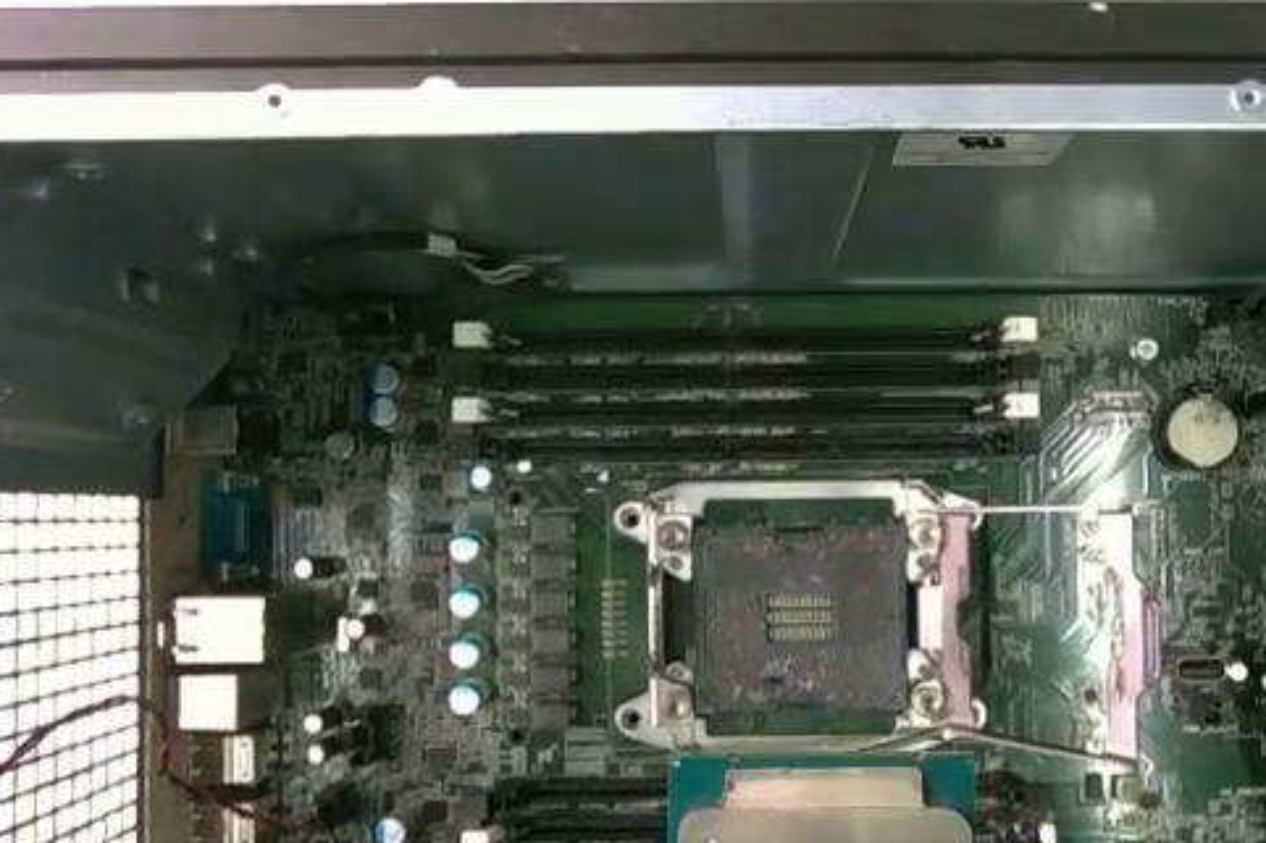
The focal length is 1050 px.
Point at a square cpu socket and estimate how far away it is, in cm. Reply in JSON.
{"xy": [802, 610], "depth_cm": 29.0}
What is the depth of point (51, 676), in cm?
22.0
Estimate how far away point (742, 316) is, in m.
0.295
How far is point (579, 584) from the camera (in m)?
0.293
